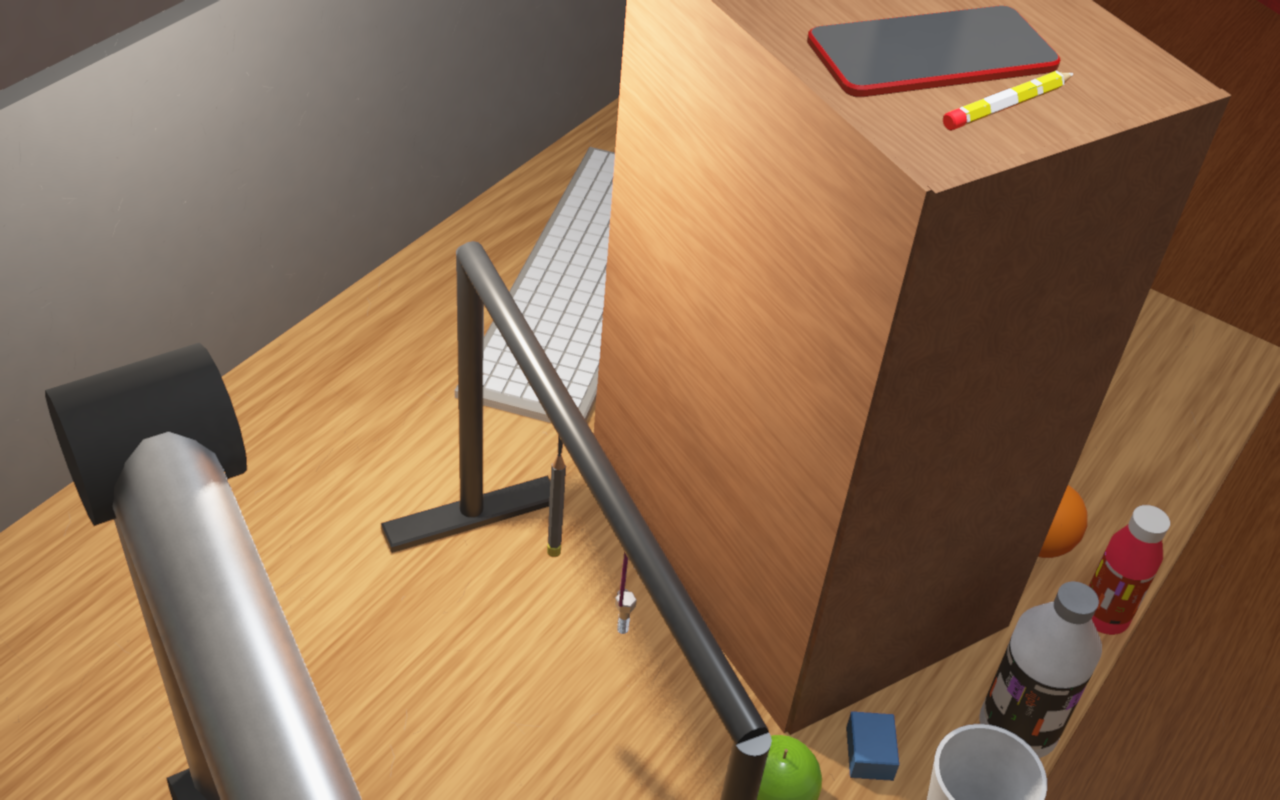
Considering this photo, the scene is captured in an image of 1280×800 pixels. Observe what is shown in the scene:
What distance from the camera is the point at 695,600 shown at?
1.266 meters

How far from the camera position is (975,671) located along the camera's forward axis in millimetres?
1255

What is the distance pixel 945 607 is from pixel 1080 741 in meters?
1.239

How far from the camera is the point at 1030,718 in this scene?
3.800 ft

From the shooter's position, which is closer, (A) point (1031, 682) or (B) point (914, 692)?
(A) point (1031, 682)

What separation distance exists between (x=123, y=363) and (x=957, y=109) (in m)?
0.797

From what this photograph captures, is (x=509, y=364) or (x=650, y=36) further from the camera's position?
(x=509, y=364)

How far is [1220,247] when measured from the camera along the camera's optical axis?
3.227 m

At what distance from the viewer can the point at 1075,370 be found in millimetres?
1040

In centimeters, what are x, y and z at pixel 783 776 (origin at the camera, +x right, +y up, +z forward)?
(10.7, -28.0, 110.1)

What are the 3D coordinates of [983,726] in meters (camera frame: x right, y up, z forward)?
(0.253, -0.240, 1.087)

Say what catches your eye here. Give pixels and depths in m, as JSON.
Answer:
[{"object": "bottle", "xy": [1045, 669], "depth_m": 1.116}, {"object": "block", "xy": [872, 746], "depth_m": 1.165}]

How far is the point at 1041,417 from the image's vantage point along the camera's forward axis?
3.479 ft

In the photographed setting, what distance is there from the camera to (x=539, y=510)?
4.413 ft

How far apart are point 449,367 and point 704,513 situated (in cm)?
38.5

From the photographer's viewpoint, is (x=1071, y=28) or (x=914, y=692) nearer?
(x=1071, y=28)

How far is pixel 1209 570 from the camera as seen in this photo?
8.407 feet

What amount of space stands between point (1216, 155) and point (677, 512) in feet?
8.823
